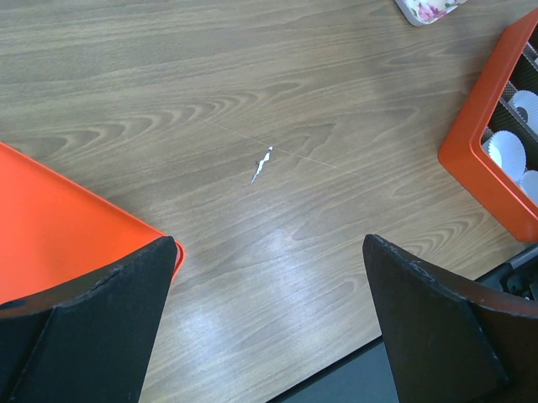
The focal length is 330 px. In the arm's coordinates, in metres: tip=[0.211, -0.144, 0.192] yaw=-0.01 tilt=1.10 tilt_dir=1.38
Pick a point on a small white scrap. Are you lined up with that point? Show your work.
Small white scrap: at (267, 154)
Where the gripper would land if lowered straight down: (207, 256)
Offset right in the picture ≈ 0.061 m
Offset up in the picture ≈ 0.109 m
Picture right, in the arm's axes = (cos(yaw), sin(yaw)) = (cos(-0.01), sin(-0.01)) = (1.000, -0.010)
Picture up, in the arm's axes = (-sin(yaw), cos(yaw)) = (0.010, 1.000)
Move = offset right · picture right + offset up · picture up = 0.061 · (1.000, -0.010) + 0.109 · (0.010, 1.000) = (0.062, 0.108) m
New position = tip + move = (0.211, -0.144) + (0.062, 0.108) = (0.273, -0.036) m
Length of the move = √(0.062² + 0.108²) = 0.125 m
Lined up (within 0.02 m)? 0.125 ≥ 0.02, so no
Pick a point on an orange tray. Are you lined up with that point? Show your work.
Orange tray: at (62, 232)
Where the gripper would land if lowered straight down: (207, 256)
Offset right in the picture ≈ -0.124 m
Offset up in the picture ≈ 0.018 m
Picture right, in the arm's axes = (cos(yaw), sin(yaw)) = (cos(-0.01), sin(-0.01)) = (1.000, -0.010)
Picture up, in the arm's axes = (-sin(yaw), cos(yaw)) = (0.010, 1.000)
Move = offset right · picture right + offset up · picture up = -0.124 · (1.000, -0.010) + 0.018 · (0.010, 1.000) = (-0.124, 0.019) m
New position = tip + move = (0.211, -0.144) + (-0.124, 0.019) = (0.087, -0.125) m
Length of the move = √((-0.124)² + 0.019²) = 0.125 m
Lined up (within 0.02 m)? 0.125 ≥ 0.02, so no
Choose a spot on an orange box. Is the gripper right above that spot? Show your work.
Orange box: at (462, 155)
Where the gripper would land if lowered straight down: (207, 256)
Offset right in the picture ≈ 0.311 m
Offset up in the picture ≈ 0.126 m
Picture right, in the arm's axes = (cos(yaw), sin(yaw)) = (cos(-0.01), sin(-0.01)) = (1.000, -0.010)
Picture up, in the arm's axes = (-sin(yaw), cos(yaw)) = (0.010, 1.000)
Move = offset right · picture right + offset up · picture up = 0.311 · (1.000, -0.010) + 0.126 · (0.010, 1.000) = (0.312, 0.123) m
New position = tip + move = (0.211, -0.144) + (0.312, 0.123) = (0.523, -0.021) m
Length of the move = √(0.312² + 0.123²) = 0.335 m
Lined up (within 0.02 m)? 0.335 ≥ 0.02, so no
